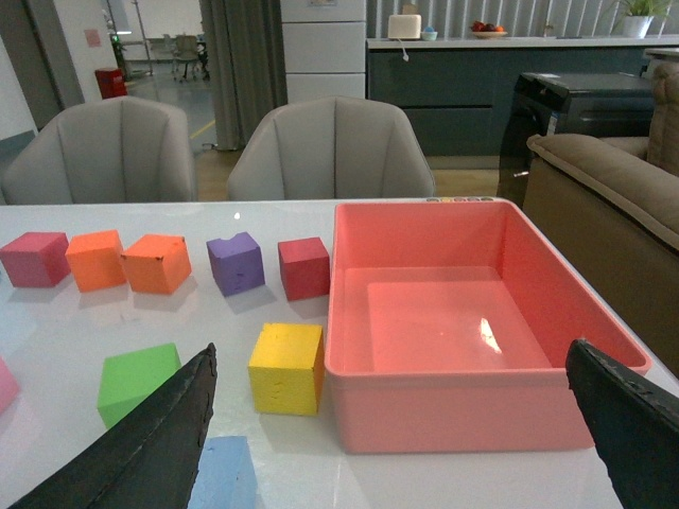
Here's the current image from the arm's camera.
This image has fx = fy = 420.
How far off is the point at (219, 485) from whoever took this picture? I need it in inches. 11.1 in from the camera.
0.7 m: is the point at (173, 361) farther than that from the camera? No.
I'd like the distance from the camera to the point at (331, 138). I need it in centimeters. It's 105.7 cm away.
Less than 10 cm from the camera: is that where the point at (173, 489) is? Yes.
